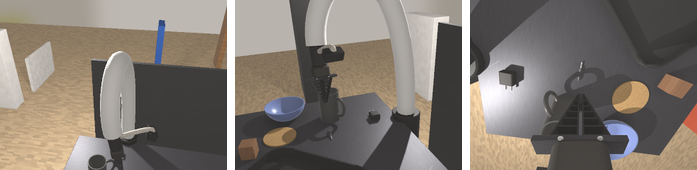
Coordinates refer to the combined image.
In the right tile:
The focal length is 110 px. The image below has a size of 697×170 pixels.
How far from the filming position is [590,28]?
0.221m

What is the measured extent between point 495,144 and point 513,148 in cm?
21.0

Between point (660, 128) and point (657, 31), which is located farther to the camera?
point (660, 128)

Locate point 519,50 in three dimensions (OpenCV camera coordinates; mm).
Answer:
(-139, -74, 233)

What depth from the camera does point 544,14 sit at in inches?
8.25

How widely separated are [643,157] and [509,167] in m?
1.915

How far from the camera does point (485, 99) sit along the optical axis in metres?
0.275

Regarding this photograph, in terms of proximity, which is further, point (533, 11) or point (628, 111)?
point (628, 111)

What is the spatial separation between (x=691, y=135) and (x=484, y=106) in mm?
2089

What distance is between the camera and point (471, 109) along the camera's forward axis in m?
1.145

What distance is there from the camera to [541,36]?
0.734ft

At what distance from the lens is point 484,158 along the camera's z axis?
1.443 meters

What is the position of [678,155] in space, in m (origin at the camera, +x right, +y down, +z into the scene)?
(1.357, 1.014, 1.547)

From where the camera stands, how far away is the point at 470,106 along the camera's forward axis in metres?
1.134

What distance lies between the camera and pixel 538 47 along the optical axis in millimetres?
231

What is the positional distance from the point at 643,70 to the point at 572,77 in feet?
0.562

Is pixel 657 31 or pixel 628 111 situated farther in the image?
pixel 628 111

